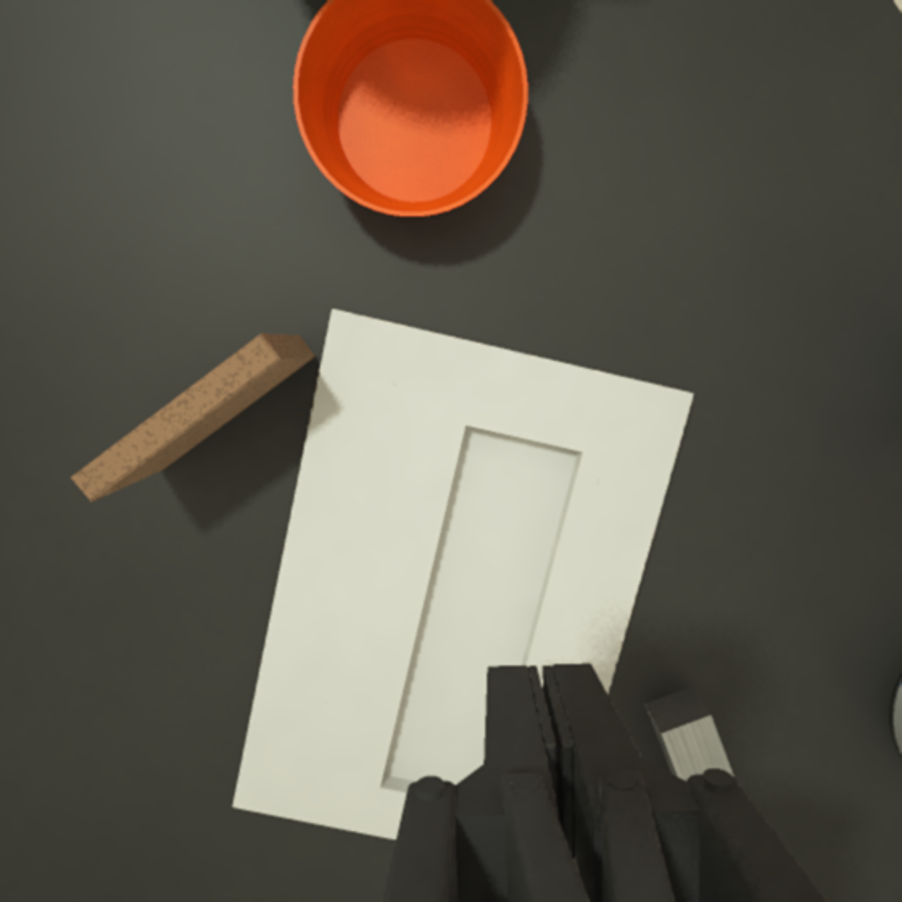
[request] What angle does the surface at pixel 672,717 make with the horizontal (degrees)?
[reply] 90
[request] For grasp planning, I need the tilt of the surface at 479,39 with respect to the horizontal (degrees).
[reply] 72
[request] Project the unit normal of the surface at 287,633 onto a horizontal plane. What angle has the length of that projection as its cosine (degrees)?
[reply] 90
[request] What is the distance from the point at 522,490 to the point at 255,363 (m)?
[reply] 0.10
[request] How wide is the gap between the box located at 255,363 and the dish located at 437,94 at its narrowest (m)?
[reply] 0.05
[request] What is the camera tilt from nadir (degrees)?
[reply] 9
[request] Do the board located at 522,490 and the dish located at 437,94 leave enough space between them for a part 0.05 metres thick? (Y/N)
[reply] N
